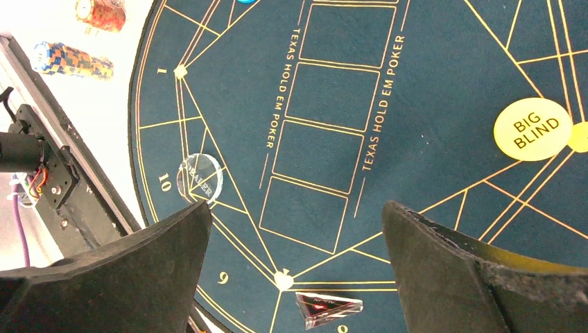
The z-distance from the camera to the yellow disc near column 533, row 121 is 0.24 m.
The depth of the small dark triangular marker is 0.27 m.
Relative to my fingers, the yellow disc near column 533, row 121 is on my right.
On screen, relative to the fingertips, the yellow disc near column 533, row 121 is higher.
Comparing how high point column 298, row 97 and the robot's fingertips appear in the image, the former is higher.
